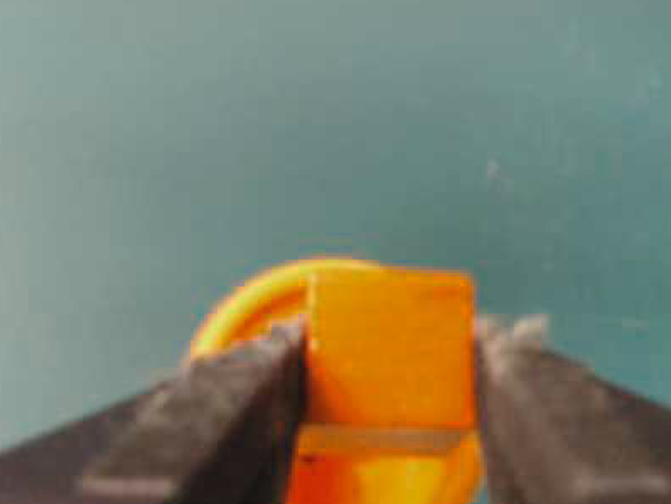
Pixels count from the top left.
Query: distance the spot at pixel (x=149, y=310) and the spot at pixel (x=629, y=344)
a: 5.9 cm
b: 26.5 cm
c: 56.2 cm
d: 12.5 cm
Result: d
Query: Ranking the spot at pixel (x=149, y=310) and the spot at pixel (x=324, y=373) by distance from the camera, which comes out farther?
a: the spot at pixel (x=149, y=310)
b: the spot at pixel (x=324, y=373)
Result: a
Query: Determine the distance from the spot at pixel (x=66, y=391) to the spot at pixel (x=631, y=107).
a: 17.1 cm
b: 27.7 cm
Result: a
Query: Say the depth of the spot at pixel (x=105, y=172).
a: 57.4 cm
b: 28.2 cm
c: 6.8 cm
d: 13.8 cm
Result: b
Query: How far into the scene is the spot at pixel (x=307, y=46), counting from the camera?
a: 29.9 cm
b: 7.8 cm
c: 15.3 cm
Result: a
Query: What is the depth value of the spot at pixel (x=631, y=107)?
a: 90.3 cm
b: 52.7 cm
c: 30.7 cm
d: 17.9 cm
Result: c
